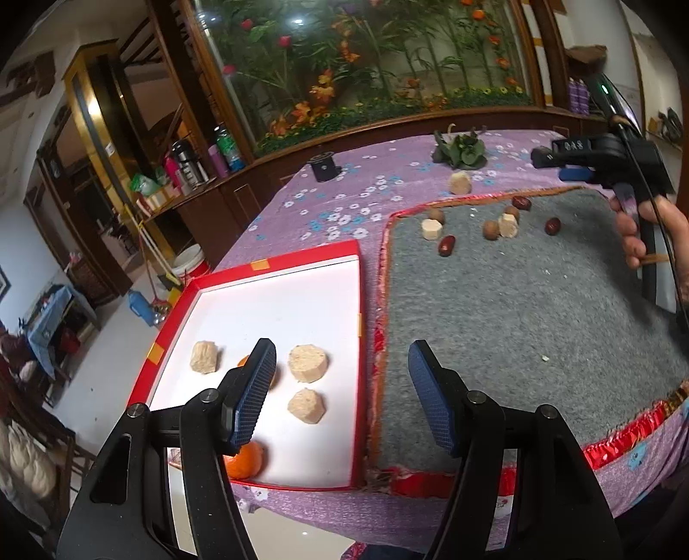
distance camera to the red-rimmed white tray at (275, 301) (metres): 0.310
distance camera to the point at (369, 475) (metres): 0.131
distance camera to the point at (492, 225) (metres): 0.273
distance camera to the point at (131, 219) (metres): 1.595
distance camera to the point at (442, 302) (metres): 0.238
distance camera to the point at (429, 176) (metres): 0.478
